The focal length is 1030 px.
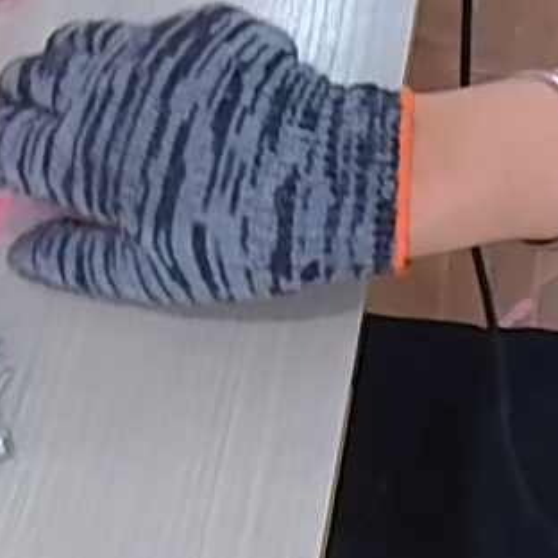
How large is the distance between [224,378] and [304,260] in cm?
5.2

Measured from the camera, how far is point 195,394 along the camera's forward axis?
324 millimetres

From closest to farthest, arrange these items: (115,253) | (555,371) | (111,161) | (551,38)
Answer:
(111,161) → (115,253) → (555,371) → (551,38)

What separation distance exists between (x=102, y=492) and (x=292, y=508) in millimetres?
57

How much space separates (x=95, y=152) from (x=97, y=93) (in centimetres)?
1.8

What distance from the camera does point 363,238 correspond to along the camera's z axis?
296 mm

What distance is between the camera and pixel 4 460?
12.57 inches

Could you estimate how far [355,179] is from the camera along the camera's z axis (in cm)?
28.9

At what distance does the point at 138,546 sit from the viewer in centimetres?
30.9

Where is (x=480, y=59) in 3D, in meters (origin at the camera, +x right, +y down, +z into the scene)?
(0.268, -0.291, 1.353)

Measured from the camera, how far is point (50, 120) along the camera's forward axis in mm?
295

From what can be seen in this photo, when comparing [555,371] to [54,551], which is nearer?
[54,551]

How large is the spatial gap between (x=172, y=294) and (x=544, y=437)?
0.28 metres

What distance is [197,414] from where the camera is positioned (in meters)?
0.32

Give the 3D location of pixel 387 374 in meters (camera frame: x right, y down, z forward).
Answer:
(0.052, 0.046, 0.504)

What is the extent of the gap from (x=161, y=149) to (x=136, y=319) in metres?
0.07

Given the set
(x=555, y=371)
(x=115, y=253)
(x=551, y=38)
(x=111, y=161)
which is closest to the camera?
(x=111, y=161)

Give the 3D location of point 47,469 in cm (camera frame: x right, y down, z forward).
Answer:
(-7.1, 5.8, 31.8)

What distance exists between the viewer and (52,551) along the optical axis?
309 millimetres

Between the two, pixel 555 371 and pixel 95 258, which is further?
pixel 555 371

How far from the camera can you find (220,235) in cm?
29.2

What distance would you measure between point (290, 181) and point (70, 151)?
6.2cm

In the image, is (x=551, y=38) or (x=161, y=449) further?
(x=551, y=38)
